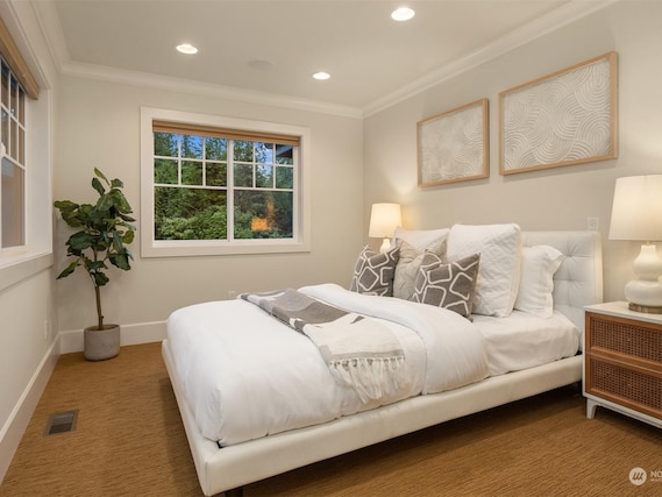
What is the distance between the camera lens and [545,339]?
7.77 ft

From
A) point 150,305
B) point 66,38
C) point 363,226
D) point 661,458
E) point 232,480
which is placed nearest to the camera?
point 232,480

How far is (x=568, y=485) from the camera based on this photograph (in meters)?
1.70

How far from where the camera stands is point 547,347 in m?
2.38

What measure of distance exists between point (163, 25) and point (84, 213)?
162cm

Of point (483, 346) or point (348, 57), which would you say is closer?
point (483, 346)

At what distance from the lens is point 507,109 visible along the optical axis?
318 cm

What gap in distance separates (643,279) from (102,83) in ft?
14.5

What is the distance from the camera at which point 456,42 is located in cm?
324

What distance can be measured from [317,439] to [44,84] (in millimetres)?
3102

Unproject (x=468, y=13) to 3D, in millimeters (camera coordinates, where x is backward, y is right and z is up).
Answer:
(-2805, 941, 1608)

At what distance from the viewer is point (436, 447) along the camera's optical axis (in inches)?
79.8

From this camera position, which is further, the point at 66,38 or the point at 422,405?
the point at 66,38

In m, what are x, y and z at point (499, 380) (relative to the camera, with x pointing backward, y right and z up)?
(-2.17, 0.90, -0.70)

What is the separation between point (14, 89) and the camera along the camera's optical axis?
2773 millimetres

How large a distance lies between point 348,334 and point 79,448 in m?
1.48

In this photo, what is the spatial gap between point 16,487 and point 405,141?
3922 mm

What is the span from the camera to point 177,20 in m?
2.94

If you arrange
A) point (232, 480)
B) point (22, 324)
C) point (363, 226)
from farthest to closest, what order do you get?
point (363, 226), point (22, 324), point (232, 480)

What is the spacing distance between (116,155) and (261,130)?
1.43 metres

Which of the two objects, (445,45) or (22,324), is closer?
(22,324)

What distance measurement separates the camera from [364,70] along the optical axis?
3797mm

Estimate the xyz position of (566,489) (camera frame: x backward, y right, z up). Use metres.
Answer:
(-1.68, 0.97, -0.99)
